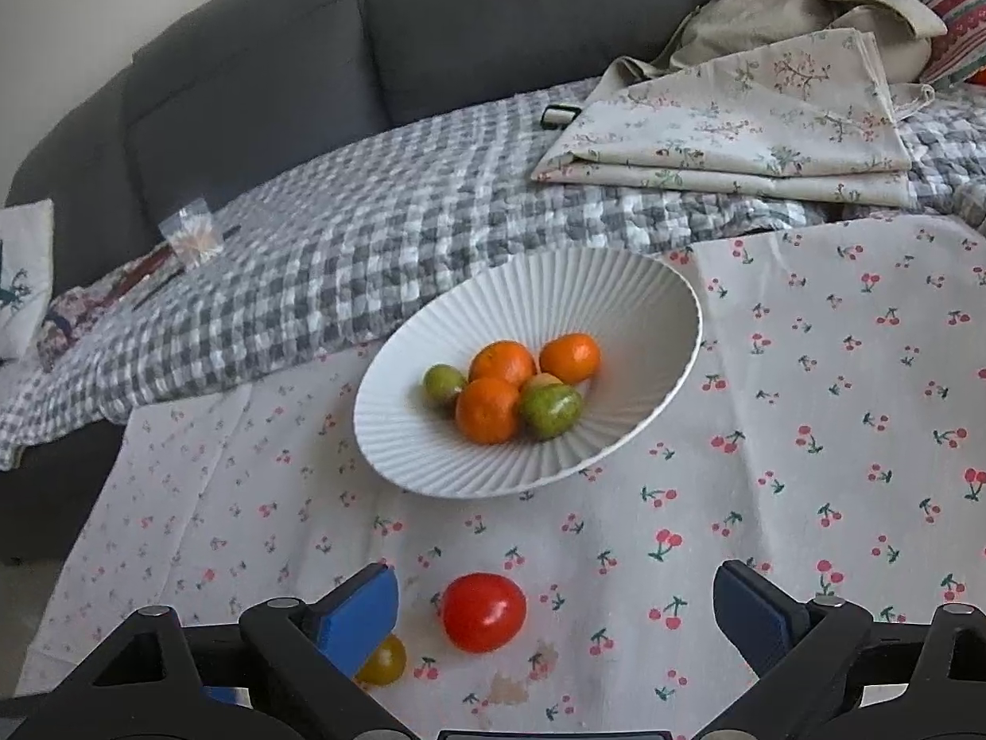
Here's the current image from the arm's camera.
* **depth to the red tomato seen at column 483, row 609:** 24.7 centimeters.
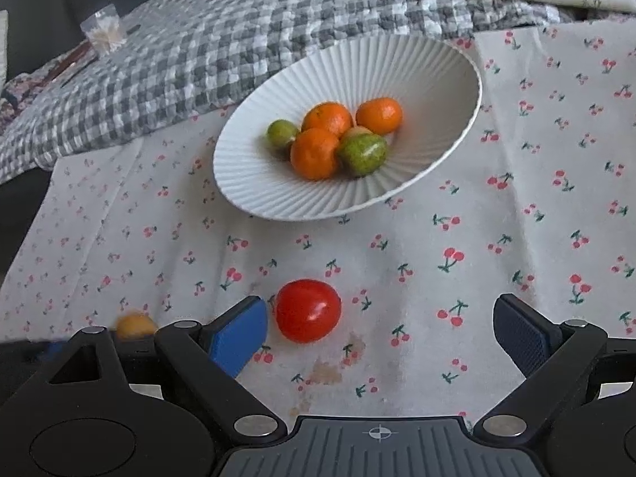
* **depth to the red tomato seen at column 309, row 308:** 22.5 centimeters.
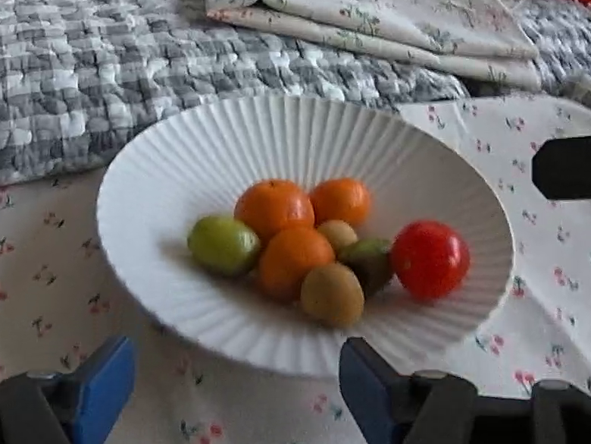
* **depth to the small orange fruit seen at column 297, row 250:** 25.2 centimeters.
